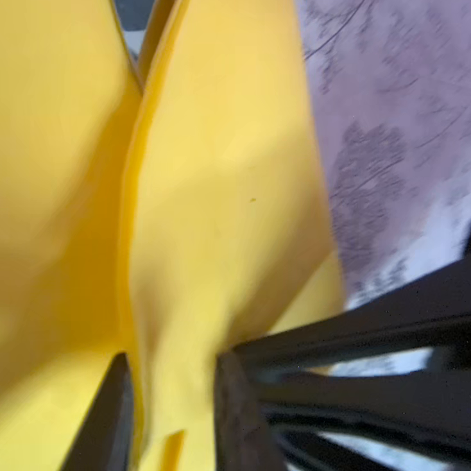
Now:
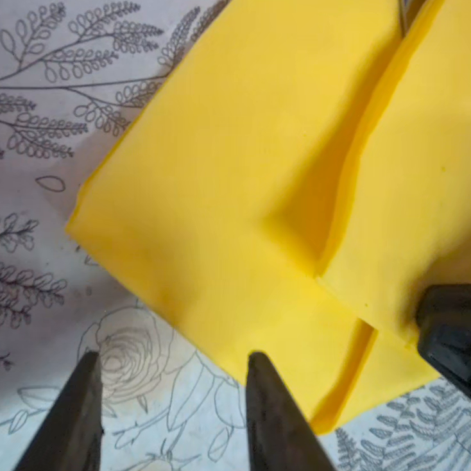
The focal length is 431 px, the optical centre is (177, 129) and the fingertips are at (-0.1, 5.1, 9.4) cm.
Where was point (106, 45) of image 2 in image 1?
out of view
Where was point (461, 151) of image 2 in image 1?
[232, 207]
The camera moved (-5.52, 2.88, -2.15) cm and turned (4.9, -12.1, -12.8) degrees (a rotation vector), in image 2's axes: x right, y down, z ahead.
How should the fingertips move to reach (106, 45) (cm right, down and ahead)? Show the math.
Same point in image 1: out of view, so can't triangulate
Depth ≈ 10.7 cm
Right of the camera ≈ -1.8 cm
Down from the camera ≈ -1.9 cm
From the fingertips = (right, down, depth) - fingertips = (-1.8, -1.9, 10.7) - (-0.1, 5.1, 9.4) = (-1.7, -7.0, 1.3) cm
Between the fingers? no
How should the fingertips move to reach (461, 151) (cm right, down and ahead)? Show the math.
Same point in image 1: (232, 207)
Lens distortion: small
With the camera's turn undone = (232, 207) rotated by (-4.9, 12.1, 12.8) degrees = (305, 272)
Disparity in x = 305 - 461 = -156 px
Pixels from centre = 305 - 177 = 128 px
Depth = (focal length × move right - pixels from centre × move ahead) / disparity = (431 × (-5.52) - 128 × (-2.15)) / (-156) = (-2379.12 - (-275.2)) / (-156) = -2103.92 / (-156) = 13.5 cm
Right of the camera = (x - centre x) × depth / focal length = (461 - 177) × 13.5 / 431 = 8.9 cm
Down from the camera = (y - centre y) × depth / focal length = (151 - 129) × 13.5 / 431 = 0.7 cm
From the fingertips = (right, down, depth) - fingertips = (8.9, 0.7, 13.5) - (-0.1, 5.1, 9.4) = (9.0, -4.4, 4.1) cm
Between the fingers? no
